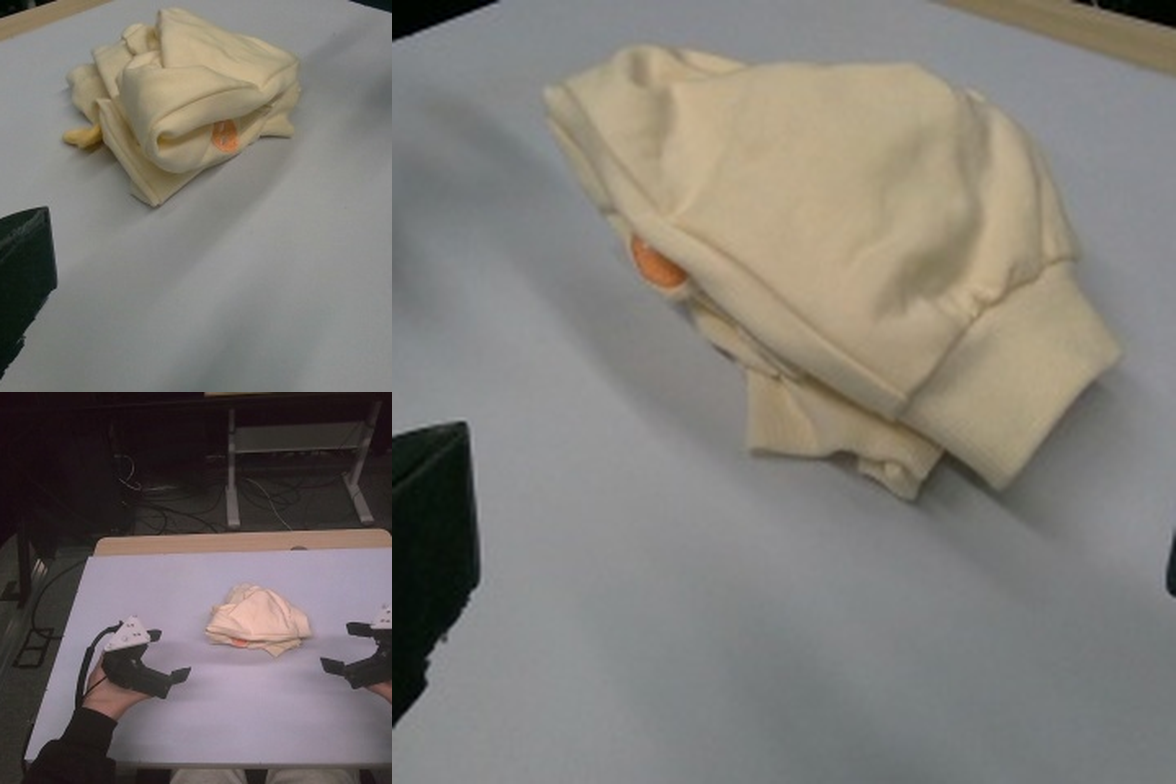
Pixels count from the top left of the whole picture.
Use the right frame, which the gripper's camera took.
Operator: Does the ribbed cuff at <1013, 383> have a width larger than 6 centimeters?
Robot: no
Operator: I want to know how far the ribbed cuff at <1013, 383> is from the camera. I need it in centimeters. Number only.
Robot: 19.8
